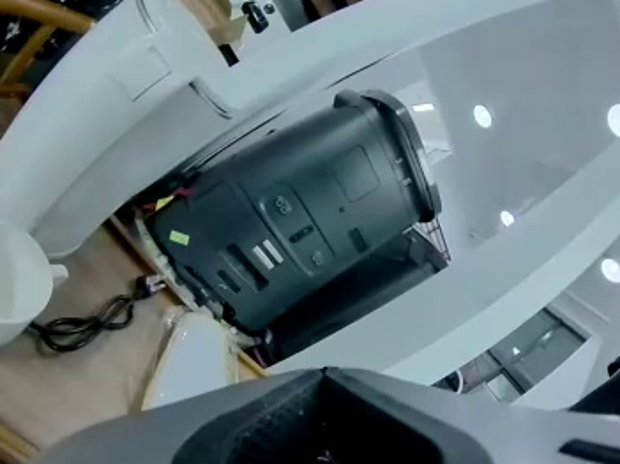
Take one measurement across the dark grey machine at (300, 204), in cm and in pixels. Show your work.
Real span ≈ 54.3 cm
Edge pixels: (260, 143), (345, 271)
Span in pixels = √((345 - 260)² + (271 - 143)²) = 154 px
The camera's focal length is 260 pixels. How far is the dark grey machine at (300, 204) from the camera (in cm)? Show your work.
Distance = focal length × real span / span in pixels = 260 × 54.3 / 154 = 91.7 cm
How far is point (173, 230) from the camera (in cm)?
79.0
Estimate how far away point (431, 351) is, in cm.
73.8
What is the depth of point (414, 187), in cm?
90.7
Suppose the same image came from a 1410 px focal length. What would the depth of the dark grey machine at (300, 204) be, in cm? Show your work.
Distance = focal length × real span / span in pixels = 1410 × 54.3 / 154 = 497.2 cm
